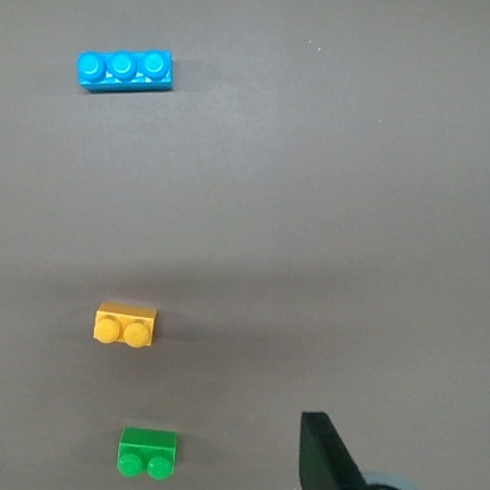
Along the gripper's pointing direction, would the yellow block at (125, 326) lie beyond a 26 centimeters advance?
yep
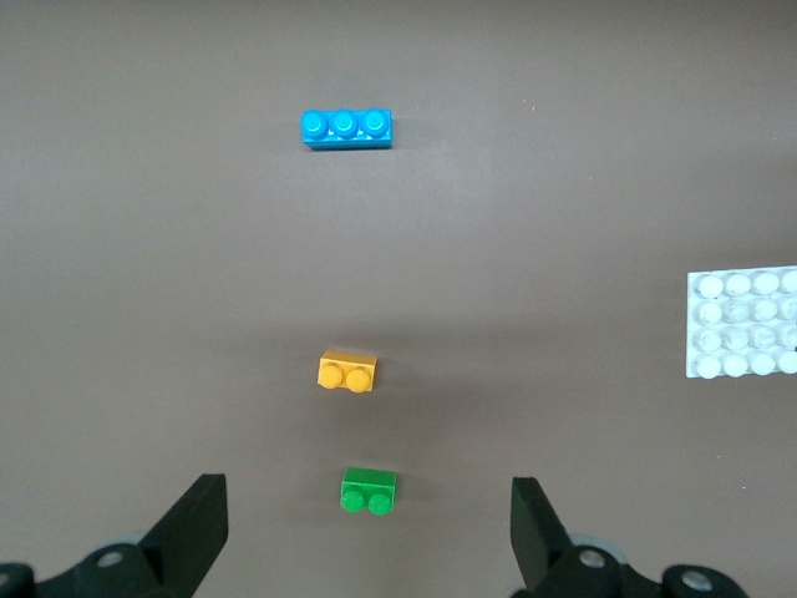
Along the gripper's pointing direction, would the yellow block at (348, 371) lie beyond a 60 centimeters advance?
nope
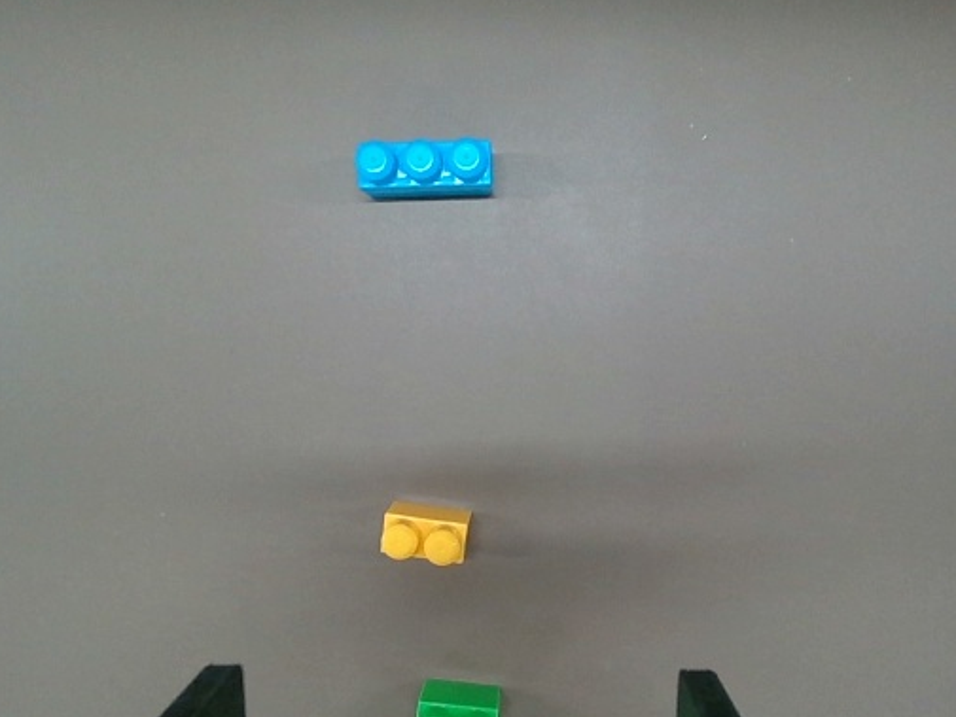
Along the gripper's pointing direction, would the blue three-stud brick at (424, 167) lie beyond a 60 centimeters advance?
nope
